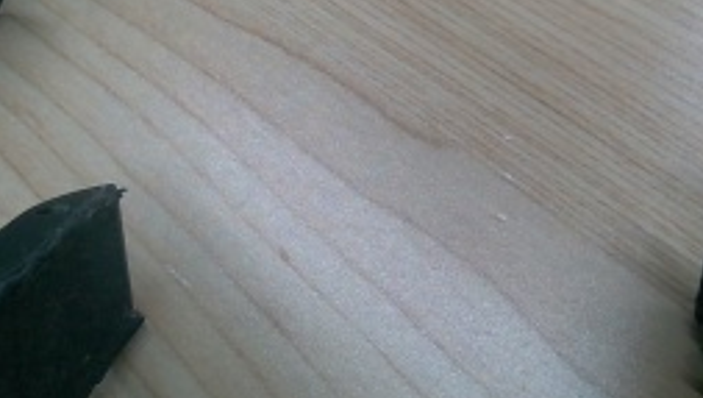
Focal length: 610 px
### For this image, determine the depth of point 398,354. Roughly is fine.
~0.09 m.

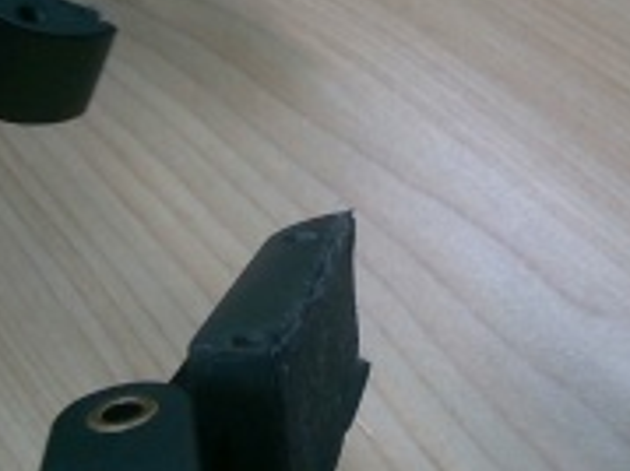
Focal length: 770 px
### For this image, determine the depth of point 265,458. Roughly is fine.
~0.07 m.

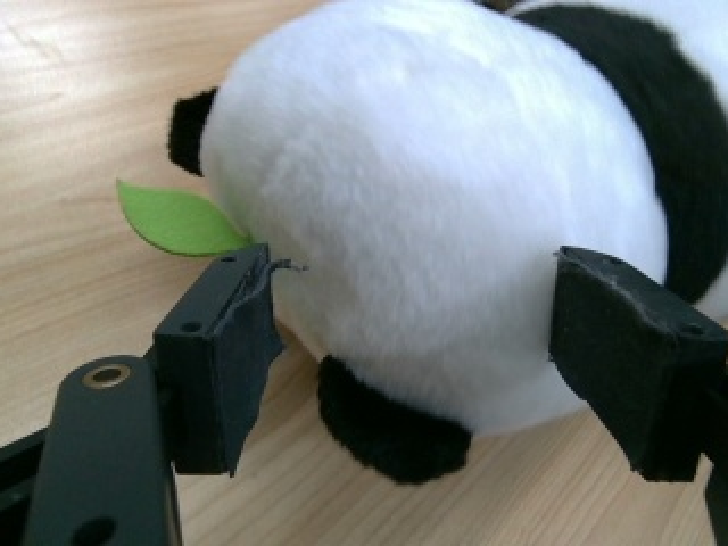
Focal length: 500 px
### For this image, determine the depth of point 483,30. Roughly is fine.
~0.14 m.

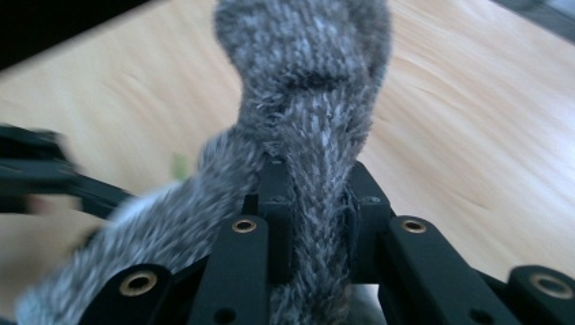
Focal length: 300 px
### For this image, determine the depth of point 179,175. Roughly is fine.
~0.25 m.

